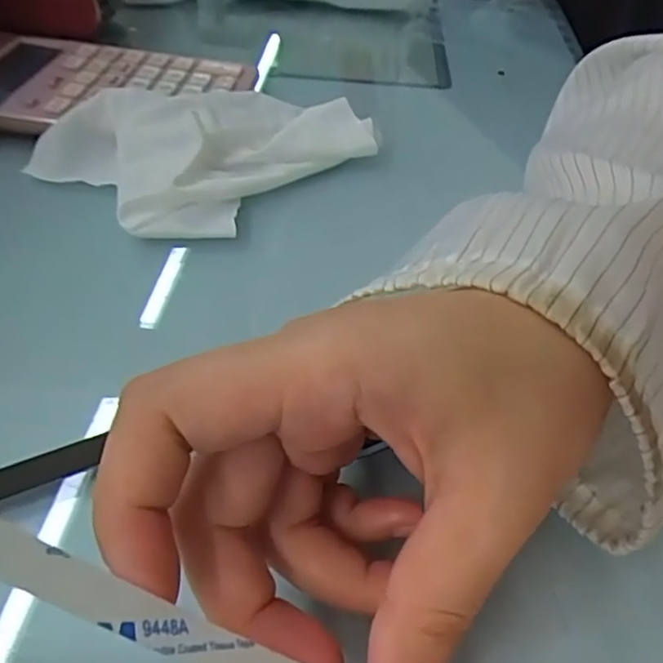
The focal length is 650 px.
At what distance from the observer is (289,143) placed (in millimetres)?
332

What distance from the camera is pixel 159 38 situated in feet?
1.789

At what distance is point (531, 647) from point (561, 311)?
0.290ft

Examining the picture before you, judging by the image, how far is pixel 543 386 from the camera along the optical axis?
0.468 feet

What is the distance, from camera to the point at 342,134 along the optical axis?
0.336 m

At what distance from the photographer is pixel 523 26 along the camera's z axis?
53.0cm

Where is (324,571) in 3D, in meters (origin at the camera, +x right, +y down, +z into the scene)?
(-0.002, 0.059, 0.162)

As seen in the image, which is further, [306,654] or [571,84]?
[571,84]

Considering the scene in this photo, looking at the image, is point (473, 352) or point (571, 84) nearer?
point (473, 352)

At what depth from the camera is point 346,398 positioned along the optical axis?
0.440 ft

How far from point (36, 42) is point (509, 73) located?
0.312 m

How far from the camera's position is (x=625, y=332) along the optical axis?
0.498ft

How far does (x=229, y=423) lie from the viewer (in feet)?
0.435

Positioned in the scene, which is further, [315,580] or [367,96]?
[367,96]

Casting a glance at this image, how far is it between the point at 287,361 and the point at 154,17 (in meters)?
0.492

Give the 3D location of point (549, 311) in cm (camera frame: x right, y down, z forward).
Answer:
(5.0, -0.5, 14.9)

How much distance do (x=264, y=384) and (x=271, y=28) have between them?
492mm

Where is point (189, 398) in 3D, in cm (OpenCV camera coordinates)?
(-2.8, 1.3, 13.1)

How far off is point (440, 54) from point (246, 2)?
0.585 feet

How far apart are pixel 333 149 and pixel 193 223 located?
9.0cm

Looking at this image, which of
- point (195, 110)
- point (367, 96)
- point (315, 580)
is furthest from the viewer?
point (367, 96)

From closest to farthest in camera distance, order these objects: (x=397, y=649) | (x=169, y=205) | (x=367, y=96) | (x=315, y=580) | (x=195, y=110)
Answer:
(x=397, y=649)
(x=315, y=580)
(x=169, y=205)
(x=195, y=110)
(x=367, y=96)

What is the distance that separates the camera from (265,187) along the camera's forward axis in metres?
0.316
